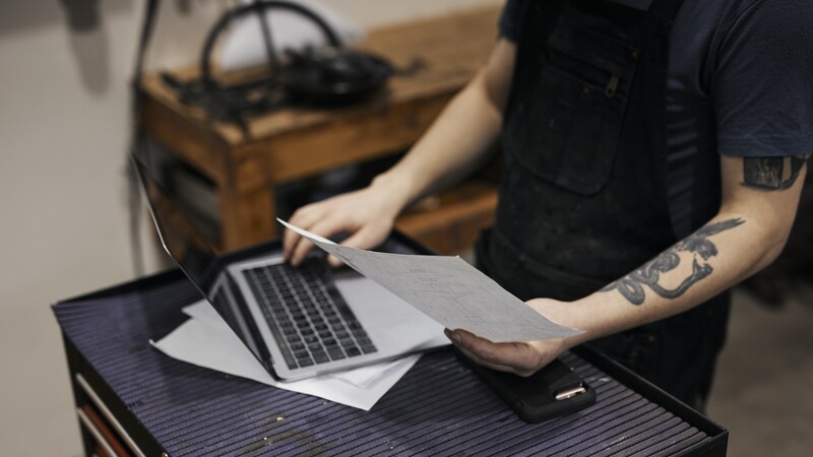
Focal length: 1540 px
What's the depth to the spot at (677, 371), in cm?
190 cm.
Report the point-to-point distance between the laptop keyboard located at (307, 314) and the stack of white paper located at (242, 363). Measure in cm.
11 cm.
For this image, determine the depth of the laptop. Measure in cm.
178 cm.
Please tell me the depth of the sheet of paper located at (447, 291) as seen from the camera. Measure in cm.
151 cm.
